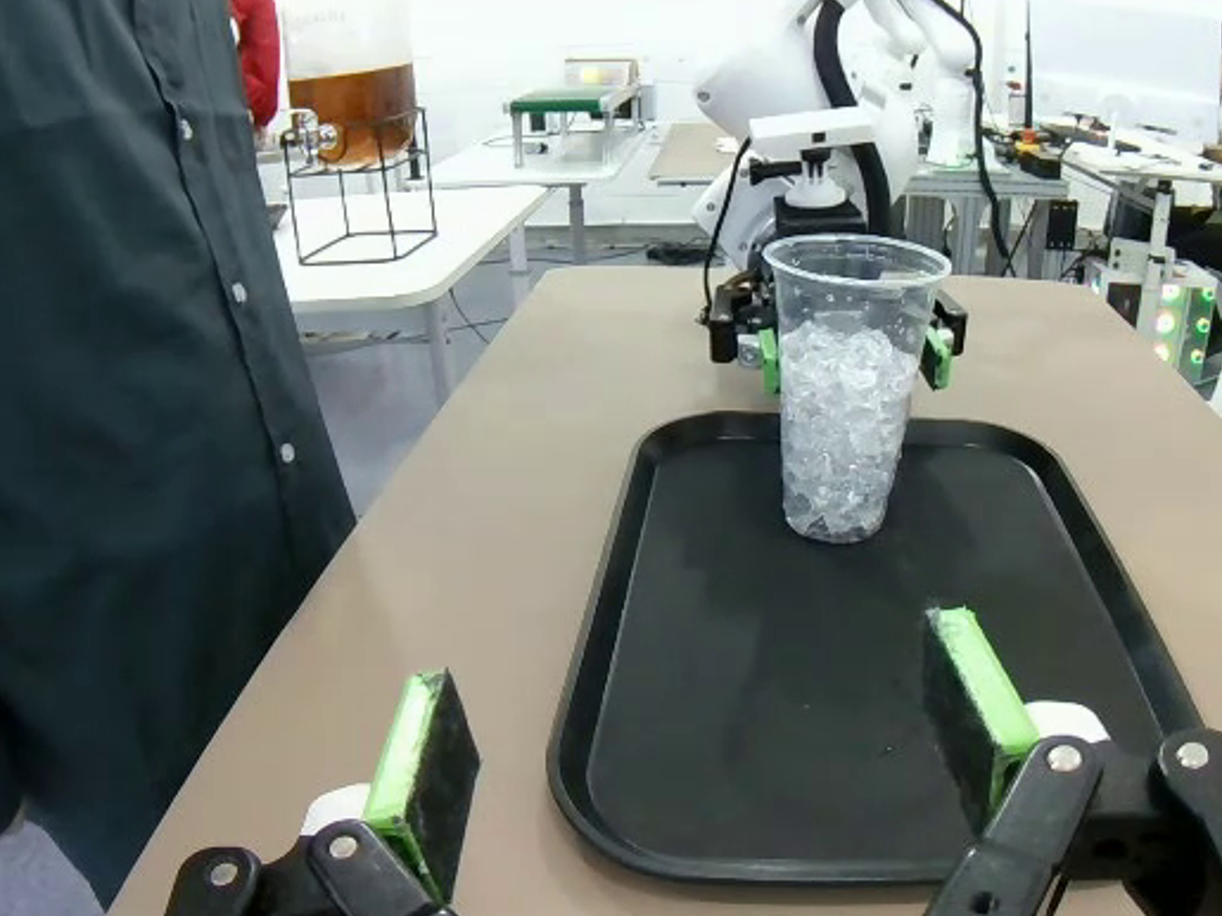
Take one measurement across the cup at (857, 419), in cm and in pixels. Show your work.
Actual span ≈ 16.2 cm
Opposite edges: (857, 236), (857, 542)
Span in the image = 542 - 236 = 306 px
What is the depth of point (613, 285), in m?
0.848
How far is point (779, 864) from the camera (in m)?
0.269
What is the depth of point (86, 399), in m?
0.329
